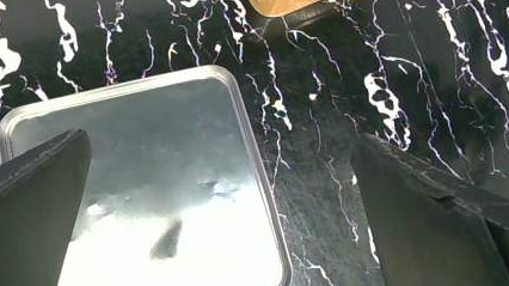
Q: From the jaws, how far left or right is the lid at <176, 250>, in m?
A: Left: 0.04 m
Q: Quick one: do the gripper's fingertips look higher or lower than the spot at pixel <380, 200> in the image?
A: Higher
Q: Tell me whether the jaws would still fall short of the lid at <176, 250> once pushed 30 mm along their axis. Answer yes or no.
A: Yes
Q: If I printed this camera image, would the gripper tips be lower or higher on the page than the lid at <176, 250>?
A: Higher
